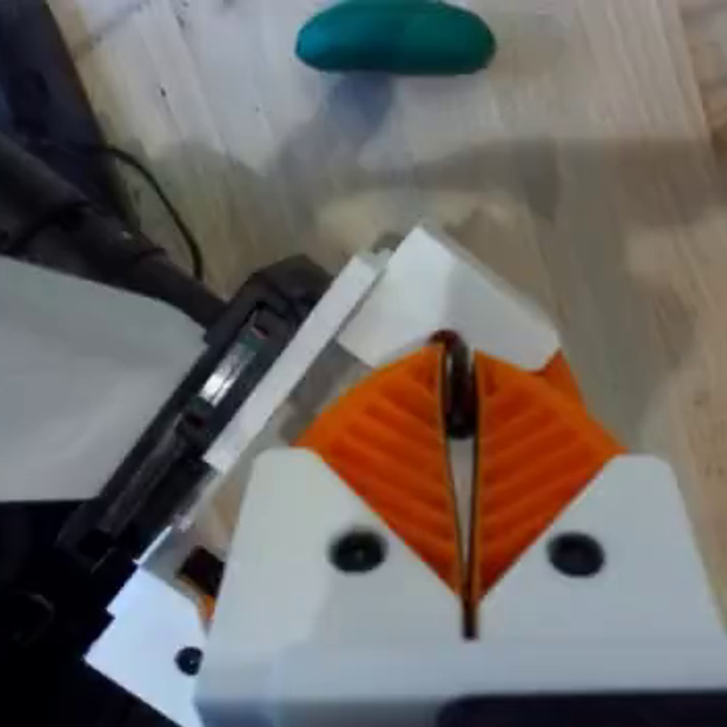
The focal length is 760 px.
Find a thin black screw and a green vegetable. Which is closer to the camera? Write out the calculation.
Thin black screw: at (453, 383), depth: about 18.8 cm
Green vegetable: at (393, 36), depth: about 33.8 cm
Compare the depths: 18.8 < 33.8
Answer: thin black screw
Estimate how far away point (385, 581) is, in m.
0.131
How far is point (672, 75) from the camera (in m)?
0.357
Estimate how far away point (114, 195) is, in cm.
38.5
